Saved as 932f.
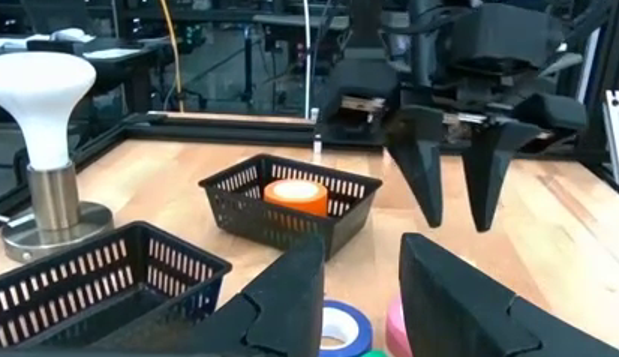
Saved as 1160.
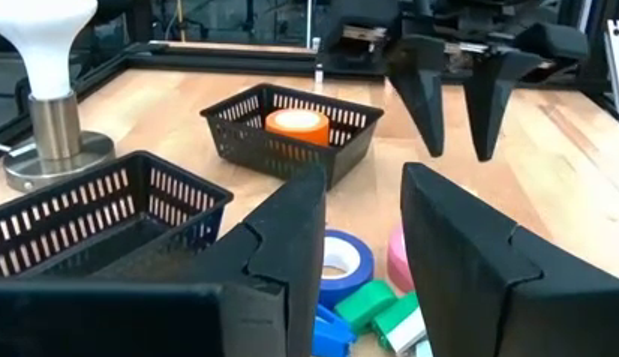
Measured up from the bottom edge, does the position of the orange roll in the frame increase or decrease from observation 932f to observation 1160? Increase
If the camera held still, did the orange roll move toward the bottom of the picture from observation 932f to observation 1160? No
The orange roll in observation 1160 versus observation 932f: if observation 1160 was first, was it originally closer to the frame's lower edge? No
